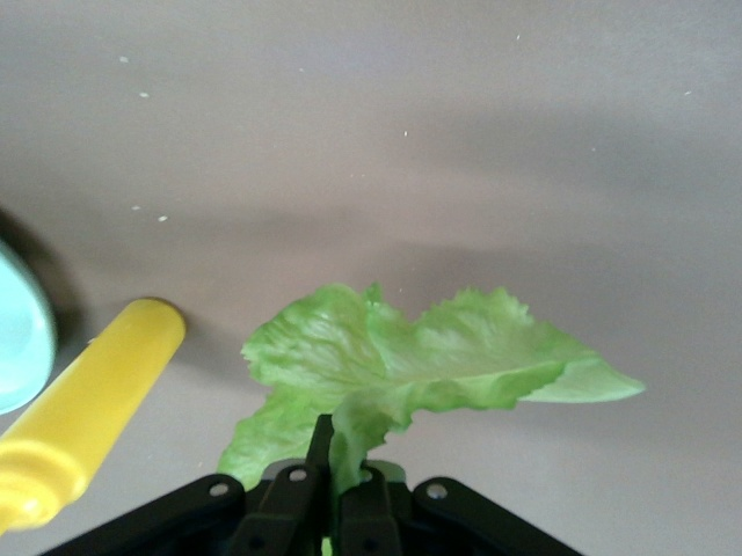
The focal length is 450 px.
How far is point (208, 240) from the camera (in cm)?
30.5
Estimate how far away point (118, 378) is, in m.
0.261
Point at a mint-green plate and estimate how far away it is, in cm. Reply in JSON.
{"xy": [27, 317], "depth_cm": 32.7}
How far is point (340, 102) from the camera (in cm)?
26.1
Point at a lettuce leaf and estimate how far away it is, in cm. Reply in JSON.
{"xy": [341, 353], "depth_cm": 16.8}
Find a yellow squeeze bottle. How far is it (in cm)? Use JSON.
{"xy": [58, 443], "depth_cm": 21.6}
